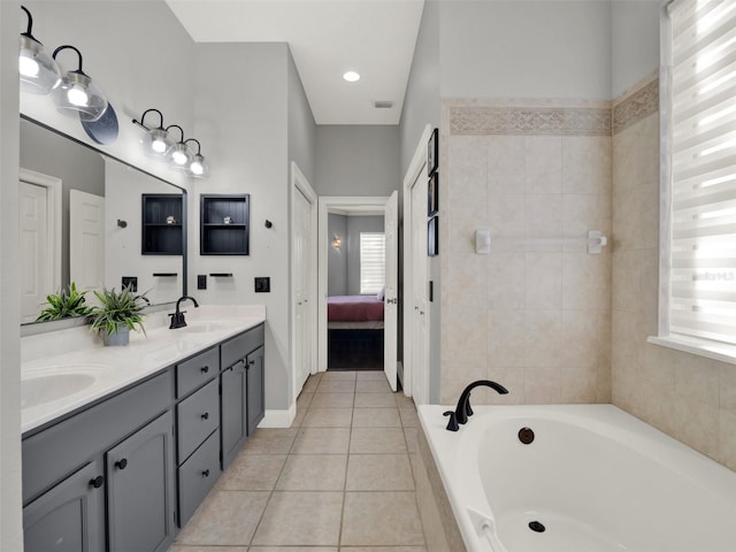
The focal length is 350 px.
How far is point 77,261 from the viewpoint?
1.61m

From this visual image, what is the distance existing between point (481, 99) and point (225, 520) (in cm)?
250

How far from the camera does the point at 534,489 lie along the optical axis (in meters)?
1.55

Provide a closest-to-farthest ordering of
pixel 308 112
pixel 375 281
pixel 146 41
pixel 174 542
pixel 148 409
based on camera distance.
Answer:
1. pixel 148 409
2. pixel 174 542
3. pixel 146 41
4. pixel 308 112
5. pixel 375 281

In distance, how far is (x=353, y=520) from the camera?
1.72m

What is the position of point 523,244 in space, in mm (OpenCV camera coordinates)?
(827, -168, 1853)

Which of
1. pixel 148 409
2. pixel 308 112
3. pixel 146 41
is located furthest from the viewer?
pixel 308 112

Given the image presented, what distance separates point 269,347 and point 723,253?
102 inches

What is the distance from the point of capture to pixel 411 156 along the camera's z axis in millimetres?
2938

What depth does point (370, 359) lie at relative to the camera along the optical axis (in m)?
4.53

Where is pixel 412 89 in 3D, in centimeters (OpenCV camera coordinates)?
(36, -152, 284)

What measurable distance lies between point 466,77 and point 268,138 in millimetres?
1527

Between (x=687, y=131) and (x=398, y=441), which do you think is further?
(x=398, y=441)

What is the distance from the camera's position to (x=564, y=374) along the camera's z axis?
1873 millimetres

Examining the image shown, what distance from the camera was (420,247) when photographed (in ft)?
8.80

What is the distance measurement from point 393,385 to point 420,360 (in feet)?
2.57

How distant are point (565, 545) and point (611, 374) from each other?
896 millimetres

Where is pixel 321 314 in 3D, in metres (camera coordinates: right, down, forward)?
(-0.53, 0.44, 3.97)

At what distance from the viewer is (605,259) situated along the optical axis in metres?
1.85

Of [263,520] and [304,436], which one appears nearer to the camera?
[263,520]

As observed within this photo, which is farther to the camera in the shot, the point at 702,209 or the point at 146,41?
the point at 146,41

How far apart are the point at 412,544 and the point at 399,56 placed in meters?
3.24

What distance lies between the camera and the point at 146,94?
215 centimetres
